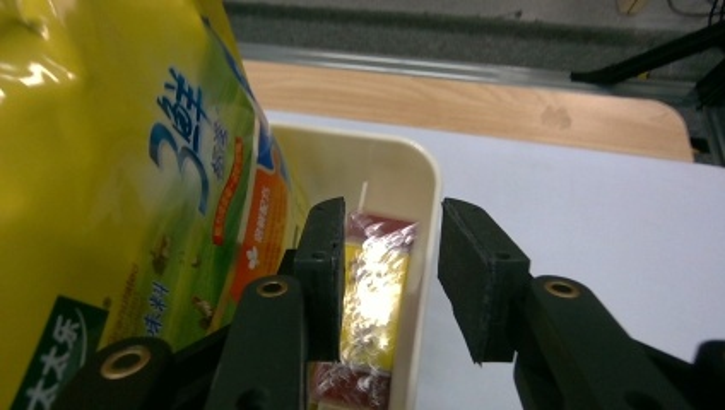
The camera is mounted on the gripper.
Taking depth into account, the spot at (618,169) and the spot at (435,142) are 0.13 m apart.
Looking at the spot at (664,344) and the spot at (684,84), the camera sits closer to the spot at (664,344).
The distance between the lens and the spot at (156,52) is 0.08 m.
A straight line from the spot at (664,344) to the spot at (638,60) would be 1.05 m long.
